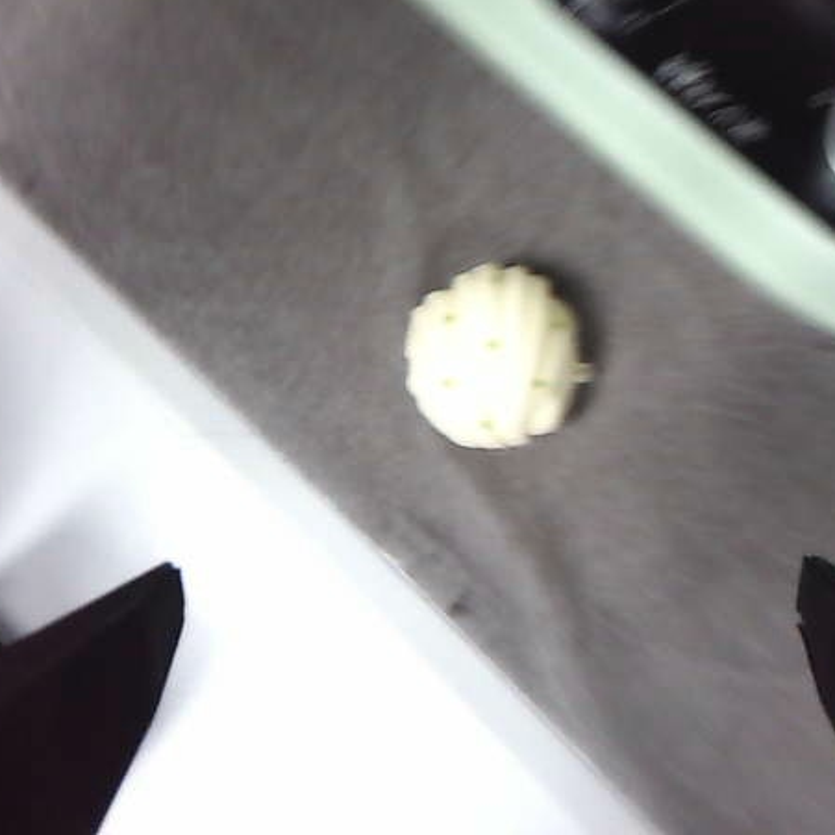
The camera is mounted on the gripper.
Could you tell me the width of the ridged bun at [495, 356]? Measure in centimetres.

5.6 centimetres

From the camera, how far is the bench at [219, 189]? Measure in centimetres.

29.5 centimetres

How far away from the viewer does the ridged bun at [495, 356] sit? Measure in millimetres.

247 millimetres

